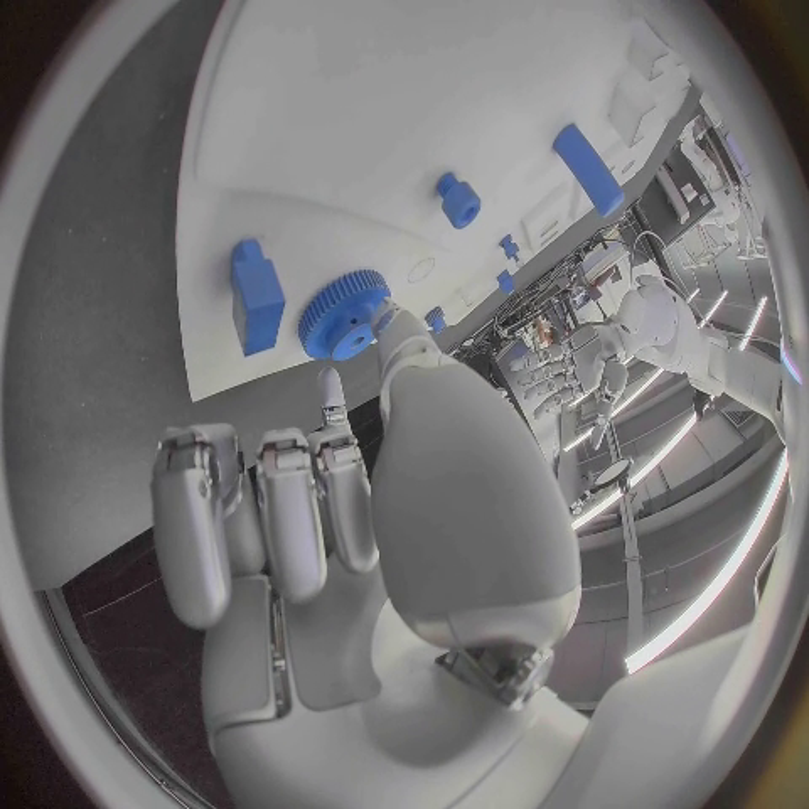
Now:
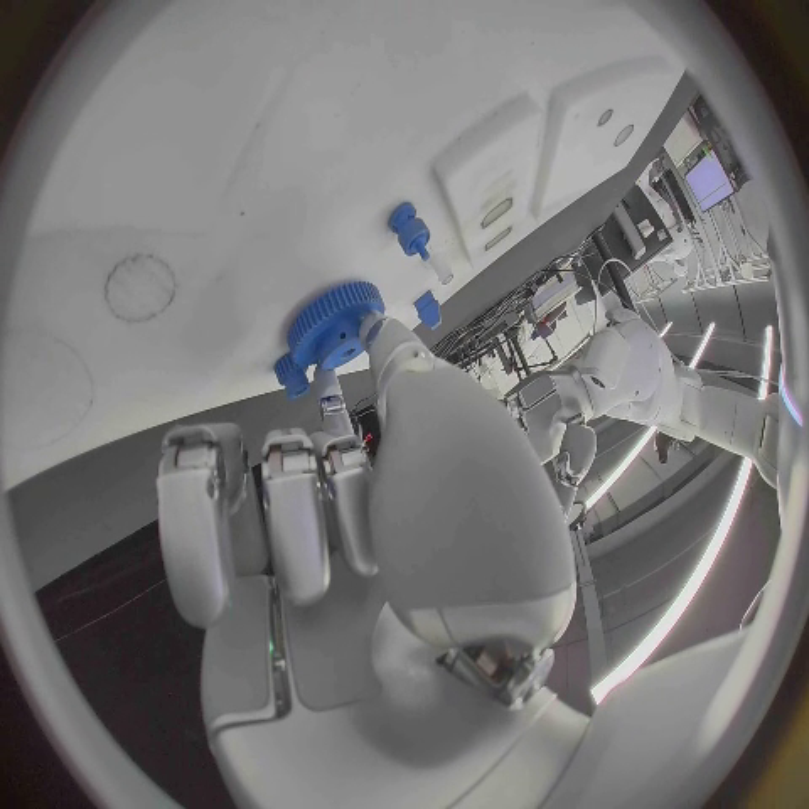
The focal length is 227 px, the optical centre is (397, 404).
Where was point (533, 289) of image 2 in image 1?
[581, 255]
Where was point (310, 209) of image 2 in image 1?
[481, 241]
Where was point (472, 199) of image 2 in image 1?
[539, 226]
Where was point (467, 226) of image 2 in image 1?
[535, 236]
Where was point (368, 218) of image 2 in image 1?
[495, 240]
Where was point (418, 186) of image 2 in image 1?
[516, 225]
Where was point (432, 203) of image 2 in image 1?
[520, 229]
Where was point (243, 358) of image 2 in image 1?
[423, 304]
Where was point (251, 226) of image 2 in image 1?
[464, 247]
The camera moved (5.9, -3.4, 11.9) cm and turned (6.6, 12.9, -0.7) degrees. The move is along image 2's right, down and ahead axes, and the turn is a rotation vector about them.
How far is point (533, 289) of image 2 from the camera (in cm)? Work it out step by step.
Match in image 1: (581, 255)
Lens distortion: too large to triangulate
Depth by eye ≈ 50.3 cm
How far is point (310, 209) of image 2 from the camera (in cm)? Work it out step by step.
Match in image 1: (481, 241)
Lens distortion: too large to triangulate
Depth by eye ≈ 6.1 cm
